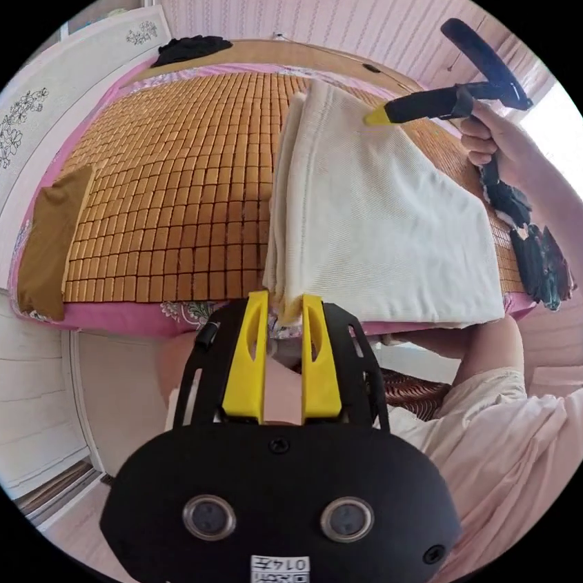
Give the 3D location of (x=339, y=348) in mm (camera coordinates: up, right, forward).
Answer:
(-25, 22, 83)

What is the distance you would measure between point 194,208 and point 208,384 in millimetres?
289

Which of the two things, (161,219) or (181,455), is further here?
(161,219)

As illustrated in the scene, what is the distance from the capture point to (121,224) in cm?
24.3

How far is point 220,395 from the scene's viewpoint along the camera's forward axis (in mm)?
62

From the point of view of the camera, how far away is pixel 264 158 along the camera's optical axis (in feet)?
1.017

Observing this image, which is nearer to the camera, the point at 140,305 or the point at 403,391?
the point at 140,305

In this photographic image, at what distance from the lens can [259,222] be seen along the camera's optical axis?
277 mm

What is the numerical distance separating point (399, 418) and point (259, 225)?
0.383 m

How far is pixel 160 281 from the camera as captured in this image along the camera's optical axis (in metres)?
0.238

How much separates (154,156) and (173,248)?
0.793ft

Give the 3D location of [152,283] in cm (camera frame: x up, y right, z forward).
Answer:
(1.2, -19.9, 23.5)

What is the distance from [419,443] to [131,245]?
54.2 centimetres

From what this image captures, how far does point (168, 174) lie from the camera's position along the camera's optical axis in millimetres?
271

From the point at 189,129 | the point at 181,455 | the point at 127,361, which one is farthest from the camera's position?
the point at 127,361

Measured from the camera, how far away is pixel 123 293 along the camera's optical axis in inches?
8.85

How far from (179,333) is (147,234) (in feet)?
0.532

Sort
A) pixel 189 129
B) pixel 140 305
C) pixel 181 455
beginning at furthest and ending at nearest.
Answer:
1. pixel 189 129
2. pixel 140 305
3. pixel 181 455

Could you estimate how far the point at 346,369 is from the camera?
74 millimetres

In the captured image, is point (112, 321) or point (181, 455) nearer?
point (181, 455)

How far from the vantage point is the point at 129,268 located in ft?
0.760

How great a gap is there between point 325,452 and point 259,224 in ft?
0.921

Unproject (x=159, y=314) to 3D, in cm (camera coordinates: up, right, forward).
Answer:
(-3.3, -19.0, 24.1)
